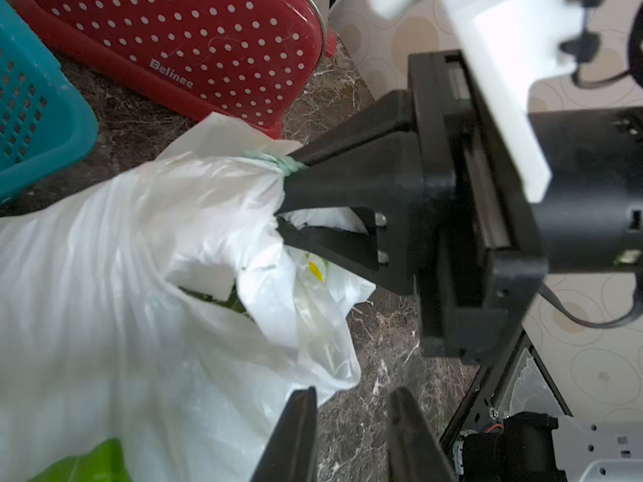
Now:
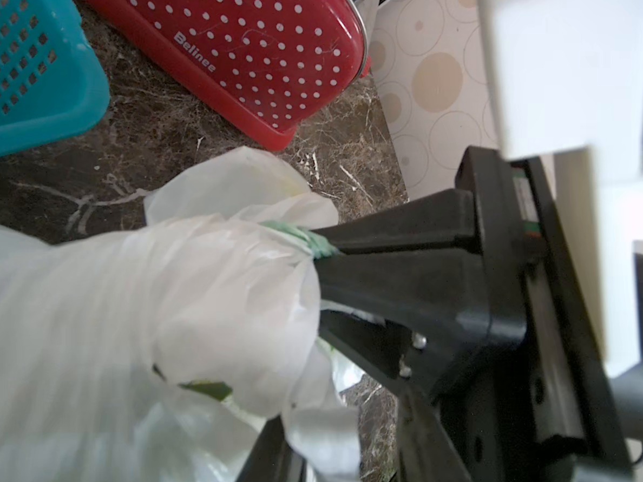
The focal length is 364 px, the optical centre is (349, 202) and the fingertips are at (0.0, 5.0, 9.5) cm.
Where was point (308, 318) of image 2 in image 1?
[261, 208]
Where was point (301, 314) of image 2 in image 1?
[254, 205]
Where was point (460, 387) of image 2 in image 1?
[431, 258]
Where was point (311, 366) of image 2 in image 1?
[263, 239]
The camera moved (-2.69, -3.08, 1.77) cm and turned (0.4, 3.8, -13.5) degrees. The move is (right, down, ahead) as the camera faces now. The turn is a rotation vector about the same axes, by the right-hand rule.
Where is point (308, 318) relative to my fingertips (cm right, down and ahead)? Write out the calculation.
In image 1: (261, 208)
Lens distortion: small
Corrected for the turn = (261, 208) rotated by (-0.4, -3.8, 13.5) degrees = (236, 187)
Parallax in y = 187 - 318 = -131 px
Pixels from centre = 187 - 202 = -15 px
Depth = (focal length * move down - pixels from centre * move ahead) / parallax = (364 * (-3.08) - (-15) * 1.77) / (-131) = (-1121.12 - (-26.55)) / (-131) = -1094.57 / (-131) = 8.4 cm
Right of the camera ~ -1.0 cm
Down from the camera ~ 2.5 cm
Offset = (right, down, depth) - fingertips = (-1.0, 2.5, 8.4) - (0.0, 5.0, 9.5) = (-1.0, -2.5, -1.1) cm
Is that point where the fingertips would close? no
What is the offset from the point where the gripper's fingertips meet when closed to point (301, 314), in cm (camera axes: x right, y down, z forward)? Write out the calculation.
In image 1: (254, 205)
Lens distortion: small
Corrected for the turn = (254, 205) rotated by (-0.4, -3.8, 13.5) degrees = (230, 182)
Parallax in y = 182 - 314 = -132 px
Pixels from centre = 182 - 202 = -20 px
Depth = (focal length * move down - pixels from centre * move ahead) / parallax = (364 * (-3.08) - (-20) * 1.77) / (-132) = (-1121.12 - (-35.4)) / (-132) = -1085.72 / (-132) = 8.2 cm
Right of the camera ~ -1.1 cm
Down from the camera ~ 2.3 cm
Offset = (right, down, depth) - fingertips = (-1.1, 2.3, 8.2) - (0.0, 5.0, 9.5) = (-1.1, -2.7, -1.3) cm
Is that point where the fingertips would close? no
